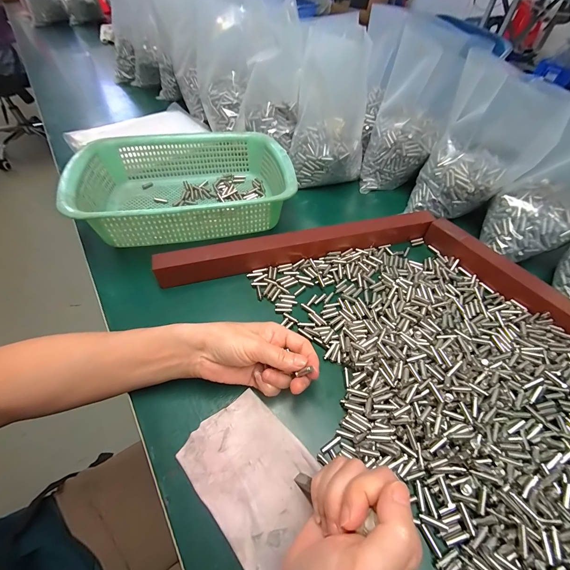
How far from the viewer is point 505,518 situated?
0.708ft

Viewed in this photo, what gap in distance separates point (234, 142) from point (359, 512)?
52.7 cm

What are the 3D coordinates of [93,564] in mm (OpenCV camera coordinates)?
(-210, 307, 317)

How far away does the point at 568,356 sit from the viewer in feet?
0.994

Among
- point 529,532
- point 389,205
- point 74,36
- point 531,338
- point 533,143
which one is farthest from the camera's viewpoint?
point 74,36

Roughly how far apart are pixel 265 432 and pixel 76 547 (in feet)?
0.892

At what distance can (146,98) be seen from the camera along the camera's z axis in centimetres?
78.9

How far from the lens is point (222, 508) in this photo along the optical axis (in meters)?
0.229

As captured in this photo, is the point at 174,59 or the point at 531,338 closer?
the point at 531,338

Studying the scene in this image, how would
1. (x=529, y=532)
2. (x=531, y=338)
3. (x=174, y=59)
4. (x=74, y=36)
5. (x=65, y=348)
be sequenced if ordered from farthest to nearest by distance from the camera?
(x=74, y=36) → (x=174, y=59) → (x=531, y=338) → (x=65, y=348) → (x=529, y=532)

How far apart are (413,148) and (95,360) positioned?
0.520 m

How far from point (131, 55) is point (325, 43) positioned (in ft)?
2.184

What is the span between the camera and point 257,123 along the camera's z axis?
0.507 meters

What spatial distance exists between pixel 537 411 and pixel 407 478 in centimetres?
15.7

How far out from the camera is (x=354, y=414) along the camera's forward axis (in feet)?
0.885

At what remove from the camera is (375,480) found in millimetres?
167

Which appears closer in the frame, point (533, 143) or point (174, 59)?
point (533, 143)

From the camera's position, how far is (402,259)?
1.332 ft

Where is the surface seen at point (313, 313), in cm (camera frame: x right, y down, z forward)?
(3.5, 3.5, 34.6)

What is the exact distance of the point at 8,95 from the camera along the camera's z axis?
169.7 cm

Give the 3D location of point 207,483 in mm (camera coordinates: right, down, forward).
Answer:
(-65, 166, 239)

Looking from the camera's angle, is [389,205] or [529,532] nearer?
[529,532]

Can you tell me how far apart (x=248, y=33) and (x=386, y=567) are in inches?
27.82
